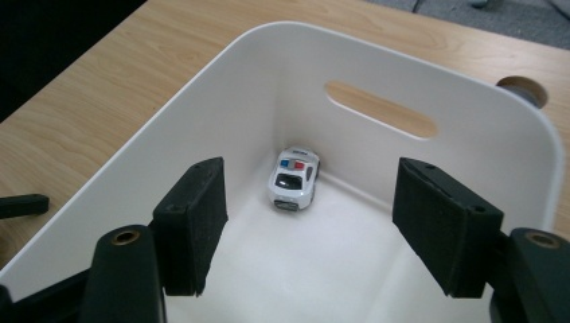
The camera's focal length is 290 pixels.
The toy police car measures 0.037 metres across.
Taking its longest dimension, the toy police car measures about 0.062 metres.
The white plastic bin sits 0.248 metres from the camera.
